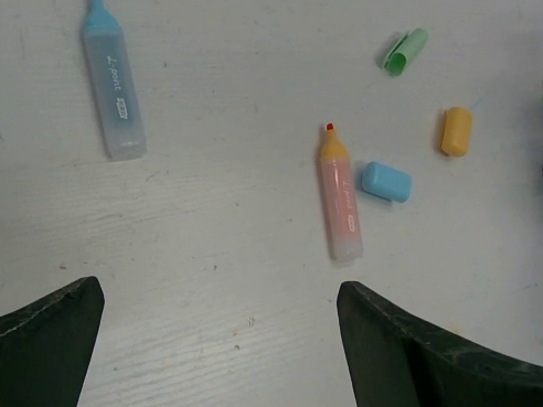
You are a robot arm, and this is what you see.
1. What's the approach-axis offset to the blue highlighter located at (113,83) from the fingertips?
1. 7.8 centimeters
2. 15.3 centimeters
2
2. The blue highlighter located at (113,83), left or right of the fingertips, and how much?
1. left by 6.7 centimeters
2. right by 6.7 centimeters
1
